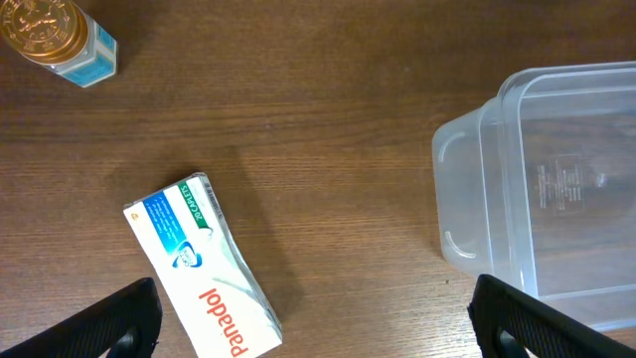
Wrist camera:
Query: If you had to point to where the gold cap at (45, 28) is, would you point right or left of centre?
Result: left
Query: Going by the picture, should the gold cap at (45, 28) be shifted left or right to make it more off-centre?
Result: left
